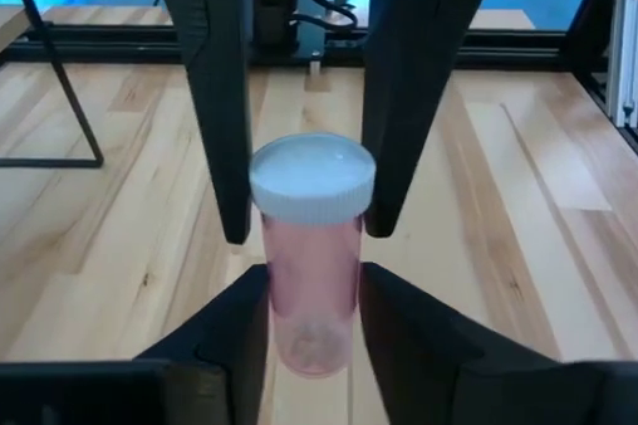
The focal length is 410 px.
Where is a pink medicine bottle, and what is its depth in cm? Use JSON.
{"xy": [313, 170], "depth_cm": 8.9}
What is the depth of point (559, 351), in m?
0.26
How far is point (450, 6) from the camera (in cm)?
8.3
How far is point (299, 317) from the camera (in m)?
0.10
